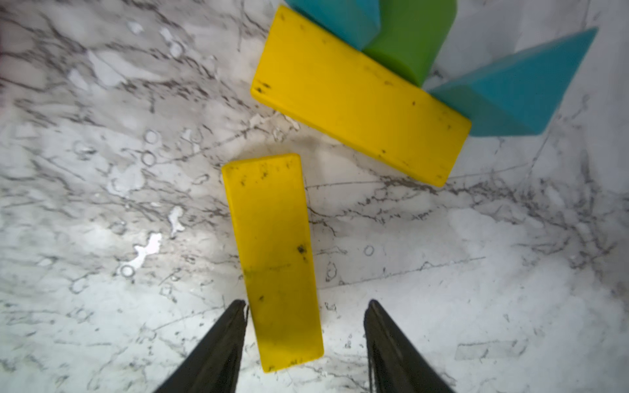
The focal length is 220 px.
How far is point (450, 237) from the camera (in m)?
0.123
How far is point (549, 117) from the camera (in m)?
0.084
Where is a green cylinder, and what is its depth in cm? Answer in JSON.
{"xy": [416, 22], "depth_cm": 8.1}
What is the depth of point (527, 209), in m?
0.130
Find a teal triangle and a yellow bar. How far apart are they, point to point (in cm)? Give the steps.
Teal triangle: pixel (509, 96), depth ≈ 7.9 cm
Yellow bar: pixel (263, 182), depth ≈ 8.3 cm
Difference across the image ≈ 9.4 cm
Depth difference = 8.3 - 7.9 = 0.4 cm
Straight-line distance = sqrt(difference across the image^2 + depth difference^2) = sqrt(9.4^2 + 0.4^2) = 9.4 cm
